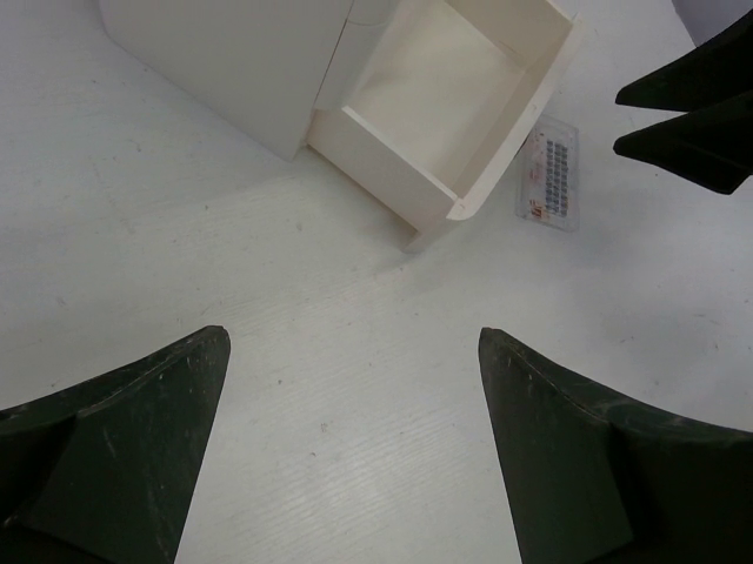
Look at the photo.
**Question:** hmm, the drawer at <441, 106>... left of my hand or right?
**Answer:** right

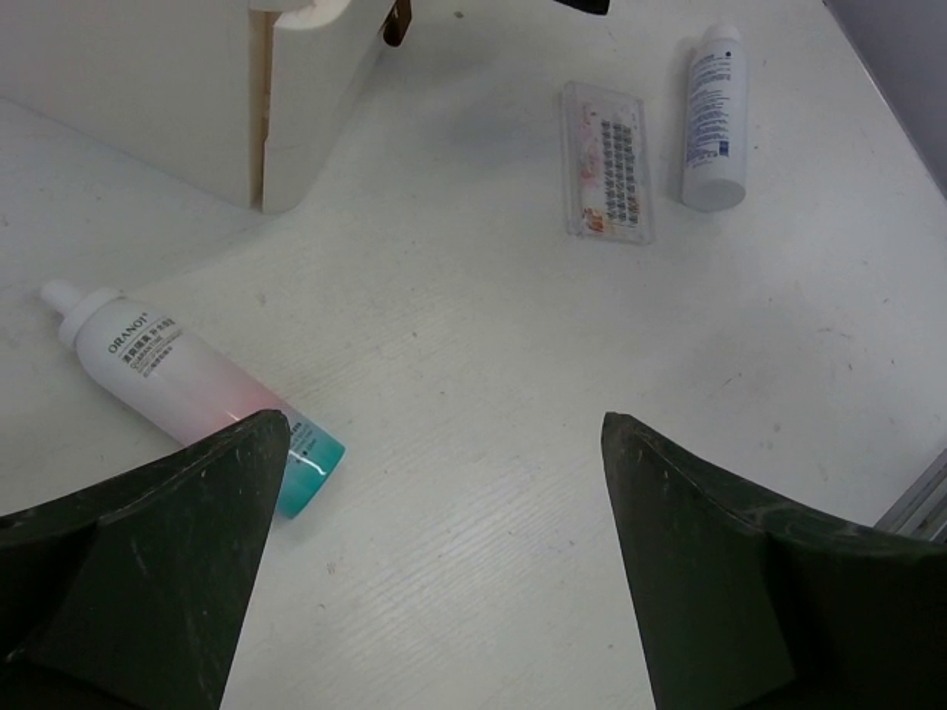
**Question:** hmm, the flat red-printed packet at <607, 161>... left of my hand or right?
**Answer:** right

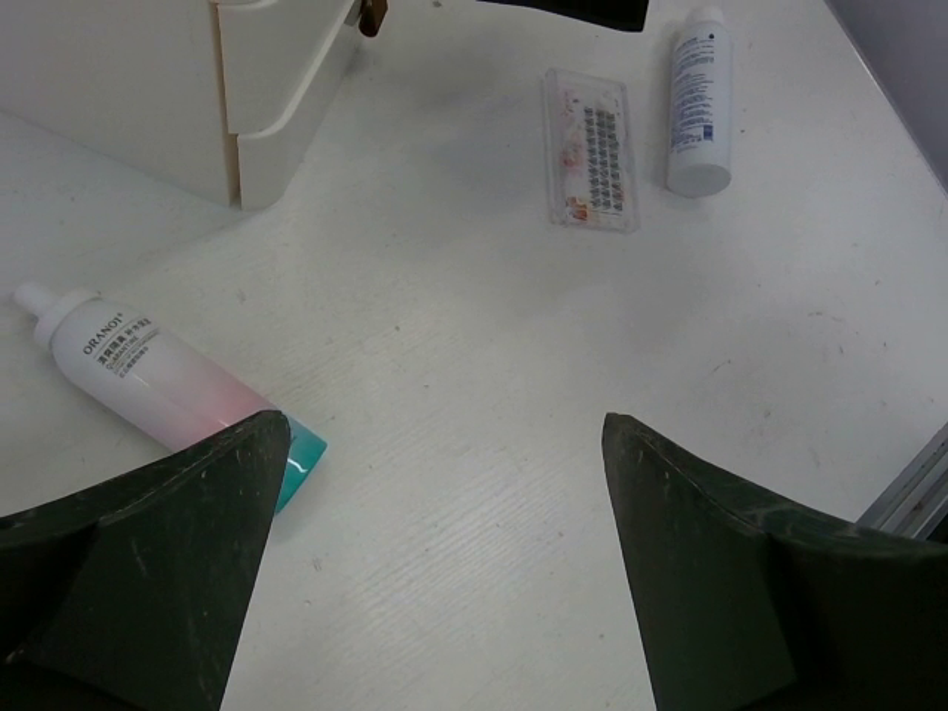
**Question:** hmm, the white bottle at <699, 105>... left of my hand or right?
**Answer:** right

